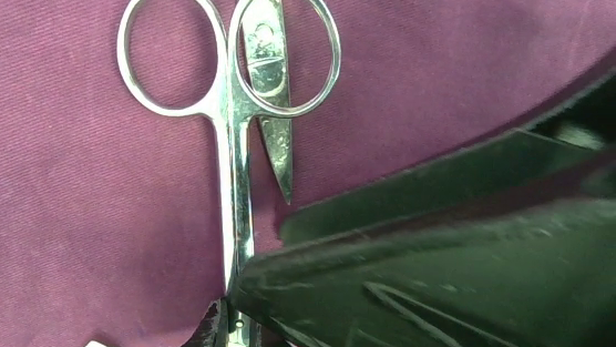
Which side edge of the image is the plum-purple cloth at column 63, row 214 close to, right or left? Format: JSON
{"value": "left"}
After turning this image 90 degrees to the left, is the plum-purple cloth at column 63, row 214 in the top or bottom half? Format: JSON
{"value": "bottom"}
